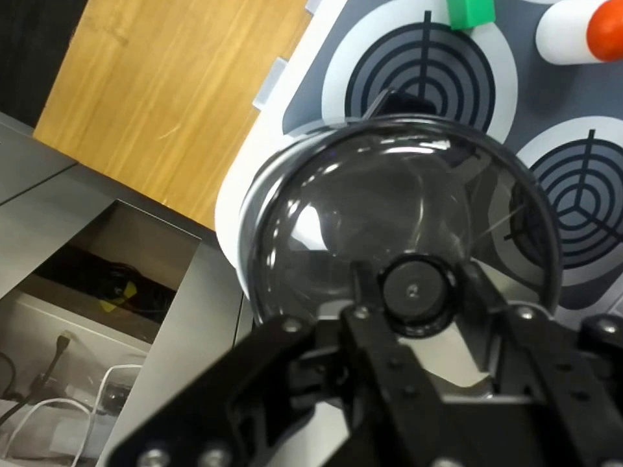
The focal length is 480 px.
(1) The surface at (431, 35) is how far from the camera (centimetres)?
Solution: Roughly 26.9 cm.
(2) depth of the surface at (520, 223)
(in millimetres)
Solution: About 174 mm from the camera.
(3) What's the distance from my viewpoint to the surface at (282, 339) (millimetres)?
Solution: Roughly 113 mm from the viewpoint.
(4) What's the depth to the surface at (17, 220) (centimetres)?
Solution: The surface at (17, 220) sits about 77.3 cm away.
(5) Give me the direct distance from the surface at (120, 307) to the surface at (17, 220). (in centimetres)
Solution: My estimate is 24.9 cm.
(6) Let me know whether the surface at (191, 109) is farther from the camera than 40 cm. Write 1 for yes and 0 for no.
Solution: 1
